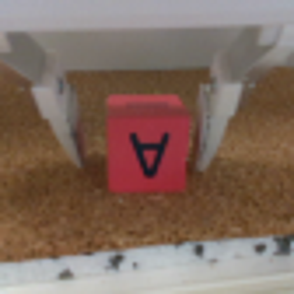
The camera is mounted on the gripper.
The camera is 3.3 inches above the table.
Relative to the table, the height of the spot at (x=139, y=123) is 1.3 inches.
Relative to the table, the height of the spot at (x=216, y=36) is 1.3 inches.
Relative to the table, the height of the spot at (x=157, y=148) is 0.8 inches.
